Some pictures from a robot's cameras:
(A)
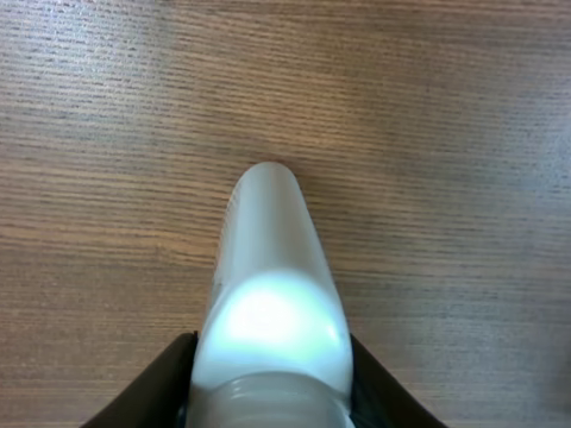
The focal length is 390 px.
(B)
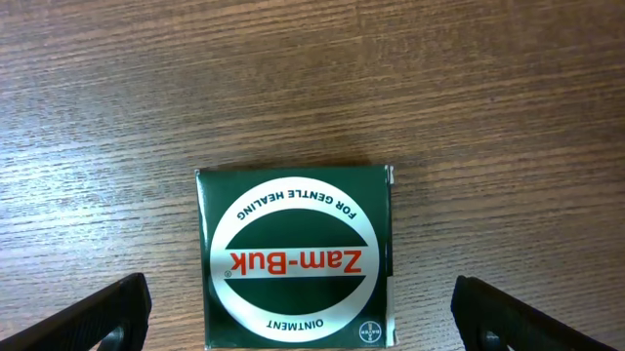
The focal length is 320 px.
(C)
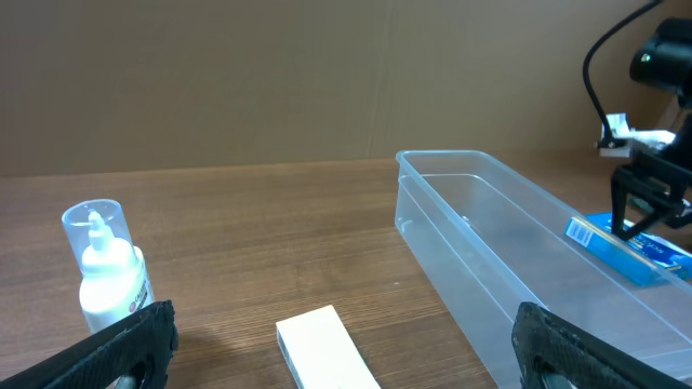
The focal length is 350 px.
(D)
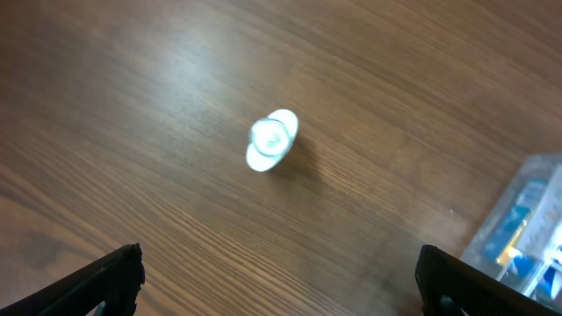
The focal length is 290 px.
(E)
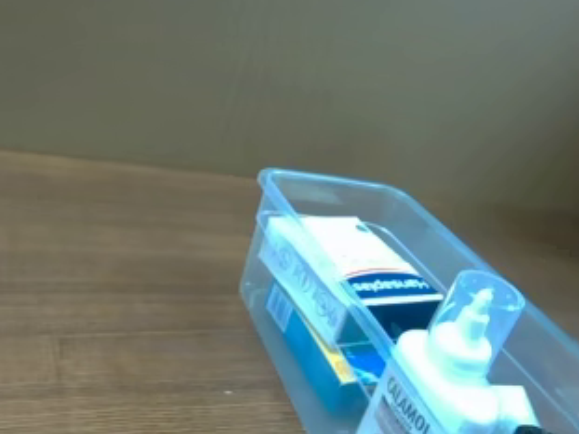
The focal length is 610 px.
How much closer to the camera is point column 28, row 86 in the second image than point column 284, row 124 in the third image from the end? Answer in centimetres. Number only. 45.3
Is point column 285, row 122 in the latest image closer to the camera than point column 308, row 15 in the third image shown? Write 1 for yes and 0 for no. 0
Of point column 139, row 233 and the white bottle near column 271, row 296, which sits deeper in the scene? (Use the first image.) point column 139, row 233
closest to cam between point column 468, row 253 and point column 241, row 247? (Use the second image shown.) point column 241, row 247
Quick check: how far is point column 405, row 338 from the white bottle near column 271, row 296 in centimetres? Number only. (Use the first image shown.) 13.8
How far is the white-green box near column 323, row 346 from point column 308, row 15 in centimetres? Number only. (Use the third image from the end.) 45.0
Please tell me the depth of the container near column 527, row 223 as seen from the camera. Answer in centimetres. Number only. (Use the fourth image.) 31.0
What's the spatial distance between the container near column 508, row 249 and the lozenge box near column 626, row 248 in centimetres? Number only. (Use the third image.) 14.3
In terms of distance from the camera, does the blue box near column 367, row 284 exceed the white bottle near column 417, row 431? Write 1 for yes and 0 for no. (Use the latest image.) 1
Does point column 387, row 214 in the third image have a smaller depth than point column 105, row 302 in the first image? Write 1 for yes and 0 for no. 0
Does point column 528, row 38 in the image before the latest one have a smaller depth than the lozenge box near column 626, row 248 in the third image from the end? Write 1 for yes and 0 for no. 0
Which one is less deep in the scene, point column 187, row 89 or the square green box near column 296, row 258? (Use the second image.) square green box near column 296, row 258
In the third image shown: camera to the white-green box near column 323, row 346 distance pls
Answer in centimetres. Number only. 26.9
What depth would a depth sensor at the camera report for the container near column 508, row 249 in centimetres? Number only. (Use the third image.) 42.9
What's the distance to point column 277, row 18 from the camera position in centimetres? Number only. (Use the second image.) 12.7
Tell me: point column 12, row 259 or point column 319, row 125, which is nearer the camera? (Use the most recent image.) point column 12, row 259
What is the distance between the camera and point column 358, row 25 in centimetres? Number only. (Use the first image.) 13.9
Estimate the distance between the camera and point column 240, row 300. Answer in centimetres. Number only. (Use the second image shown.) 10.6
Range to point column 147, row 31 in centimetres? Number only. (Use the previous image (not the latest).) 34.5
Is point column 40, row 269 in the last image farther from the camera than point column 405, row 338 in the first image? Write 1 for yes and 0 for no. 1
